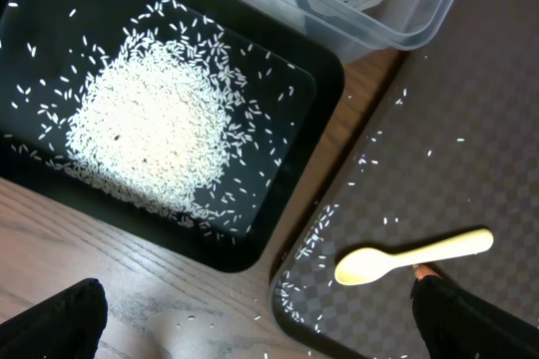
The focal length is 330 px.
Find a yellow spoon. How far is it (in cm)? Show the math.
Location: (364, 265)
Edge pixels: (335, 273), (490, 231)
Apparent size = √((490 − 335)² + (273 − 231)²) = 161 px
Actual size ≈ 15.3 cm
Distance = focal length × actual size / apparent size = 330 × 15.3 / 161 = 31.4 cm
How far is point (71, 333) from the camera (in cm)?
8.1
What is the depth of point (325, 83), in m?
0.265
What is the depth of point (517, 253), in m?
0.318
